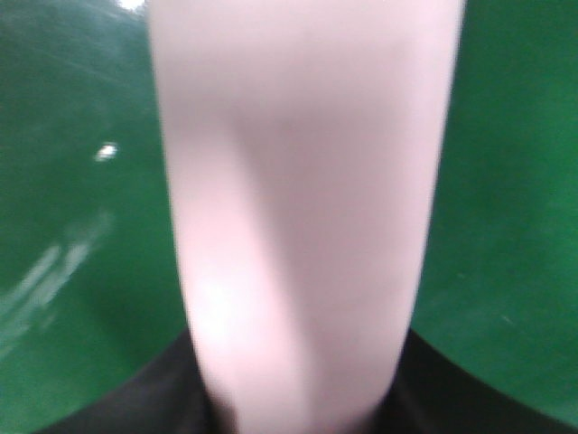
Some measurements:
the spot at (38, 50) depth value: 12 centimeters
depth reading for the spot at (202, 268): 8 centimeters
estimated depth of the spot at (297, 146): 7 centimeters
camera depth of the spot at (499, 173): 14 centimeters
